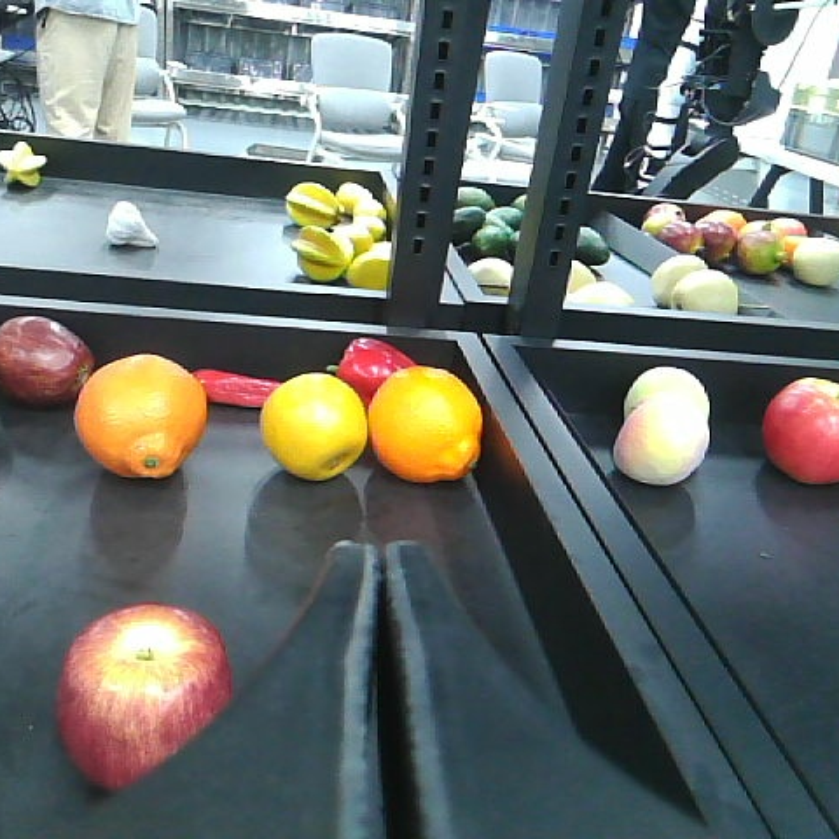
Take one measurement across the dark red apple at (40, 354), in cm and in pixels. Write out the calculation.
Real size ≈ 7.1 cm
Edge pixels: (14, 396), (60, 323)
Size in pixels = √((60 − 14)² + (396 − 323)²) = 86 px
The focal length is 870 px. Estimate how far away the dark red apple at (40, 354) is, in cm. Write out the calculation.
Distance = focal length × real size ÷ size in pixels = 870 × 7.1 ÷ 86 = 71.8 cm
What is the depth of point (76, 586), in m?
0.542
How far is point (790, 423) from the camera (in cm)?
77.2
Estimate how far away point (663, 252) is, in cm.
139.8
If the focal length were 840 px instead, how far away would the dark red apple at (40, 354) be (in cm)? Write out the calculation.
Distance = focal length × real size ÷ size in pixels = 840 × 7.1 ÷ 86 = 69.3 cm
